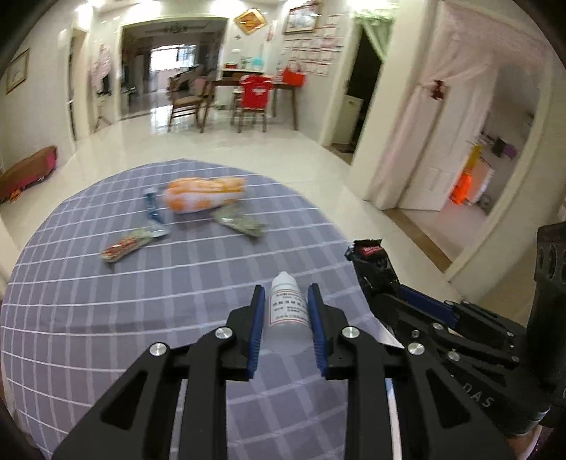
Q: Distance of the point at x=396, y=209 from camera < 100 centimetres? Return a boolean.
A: False
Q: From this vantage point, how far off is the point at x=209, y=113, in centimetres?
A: That's 319.1 centimetres.
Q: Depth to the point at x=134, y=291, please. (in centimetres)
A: It's 18.7 centimetres away.
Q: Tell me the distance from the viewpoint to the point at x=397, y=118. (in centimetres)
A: Approximately 127.6 centimetres.
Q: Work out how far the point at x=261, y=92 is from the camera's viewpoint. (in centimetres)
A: It's about 224.3 centimetres away.
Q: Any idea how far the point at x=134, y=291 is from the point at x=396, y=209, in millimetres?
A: approx 2075 millimetres
